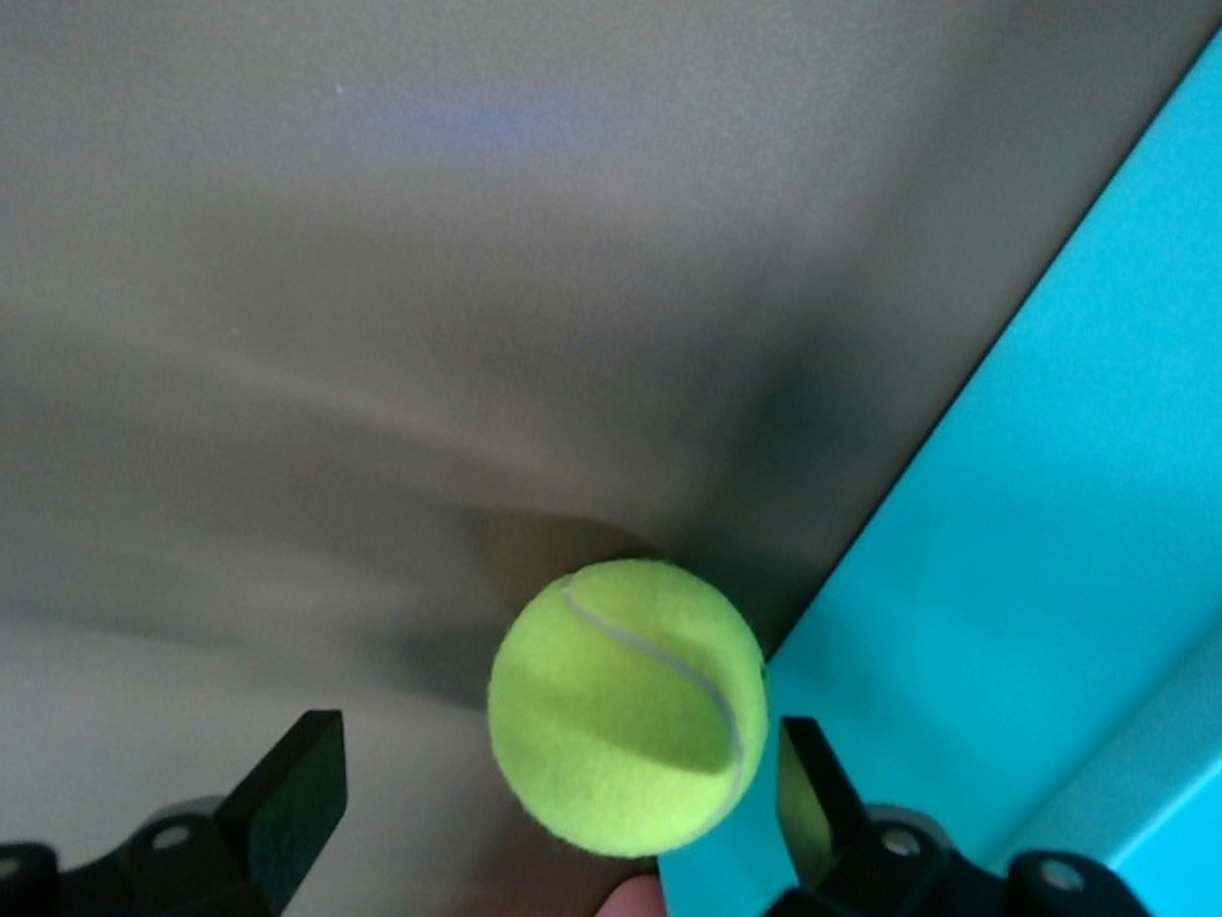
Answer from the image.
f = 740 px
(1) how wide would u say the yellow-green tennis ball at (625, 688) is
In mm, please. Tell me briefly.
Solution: About 61 millimeters, judging by the image.
